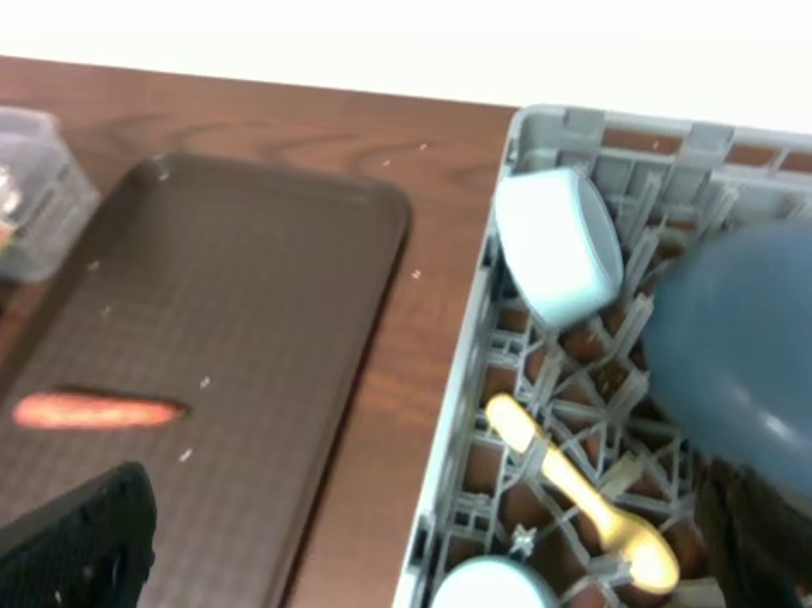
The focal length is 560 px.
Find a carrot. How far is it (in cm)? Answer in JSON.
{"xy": [50, 410], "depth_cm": 42.8}
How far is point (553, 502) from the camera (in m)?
0.374
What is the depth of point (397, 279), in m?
0.488
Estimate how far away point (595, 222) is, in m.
0.379
